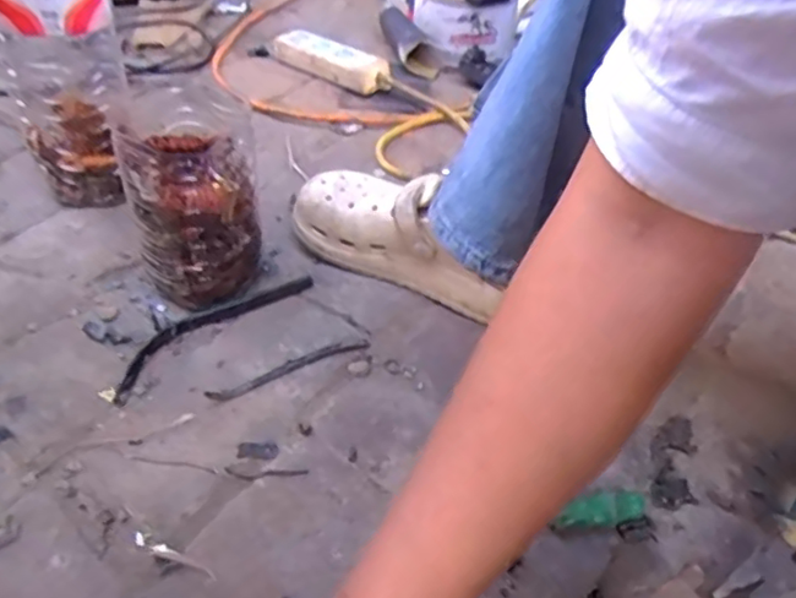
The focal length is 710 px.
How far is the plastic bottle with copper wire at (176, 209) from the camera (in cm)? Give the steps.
Edge pixels: (161, 78), (198, 310)
Actual span ≈ 19.2 cm
Span in pixels = √((198 − 161)² + (310 − 78)²) = 235 px
Depth = focal length × actual span ÷ span in pixels = 710 × 19.2 ÷ 235 = 58.0 cm
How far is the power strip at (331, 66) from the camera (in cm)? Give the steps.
Edge pixels: (272, 40), (390, 84)
Actual span ≈ 16.6 cm
Span in pixels = √((390 − 272)² + (84 − 40)²) = 126 px
Depth = focal length × actual span ÷ span in pixels = 710 × 16.6 ÷ 126 = 93.5 cm
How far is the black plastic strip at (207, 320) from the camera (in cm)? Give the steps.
Edge pixels: (112, 400), (309, 277)
Actual span ≈ 19.3 cm
Span in pixels = √((309 − 112)² + (400 − 277)²) = 232 px
Depth = focal length × actual span ÷ span in pixels = 710 × 19.3 ÷ 232 = 59.1 cm
